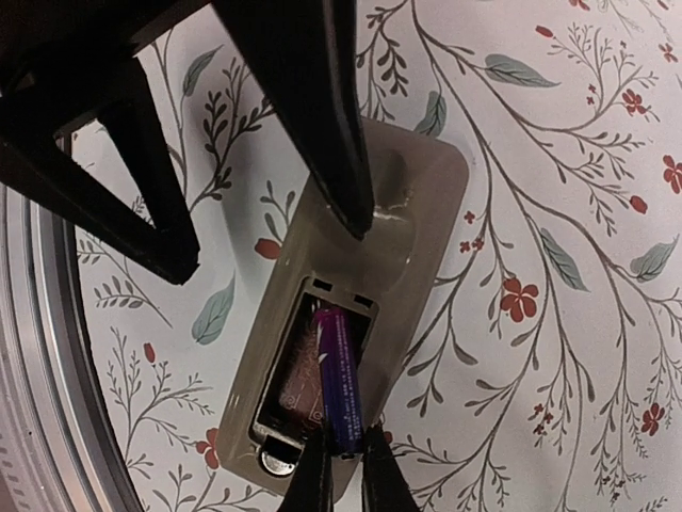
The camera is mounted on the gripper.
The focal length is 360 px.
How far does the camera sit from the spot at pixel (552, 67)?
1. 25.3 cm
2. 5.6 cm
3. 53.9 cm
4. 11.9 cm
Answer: 4
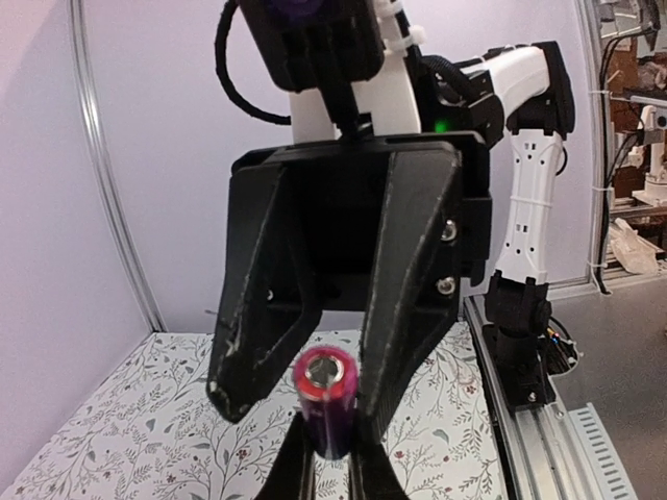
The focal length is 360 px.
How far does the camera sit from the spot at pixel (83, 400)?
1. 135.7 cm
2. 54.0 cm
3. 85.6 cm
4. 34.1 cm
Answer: 2
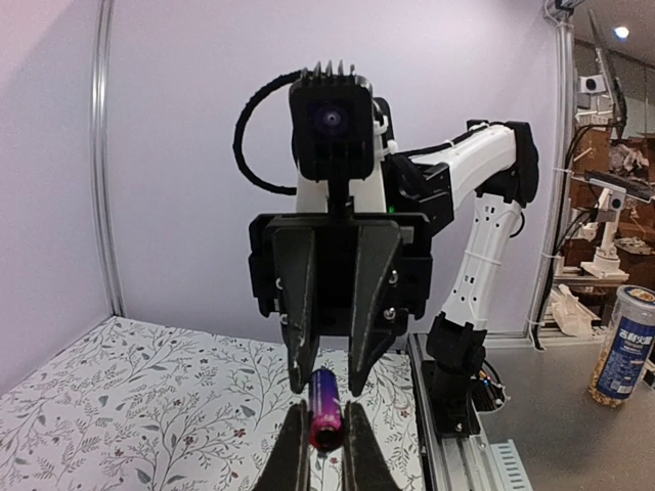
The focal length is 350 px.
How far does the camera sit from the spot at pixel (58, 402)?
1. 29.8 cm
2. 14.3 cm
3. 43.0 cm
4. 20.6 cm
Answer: 3
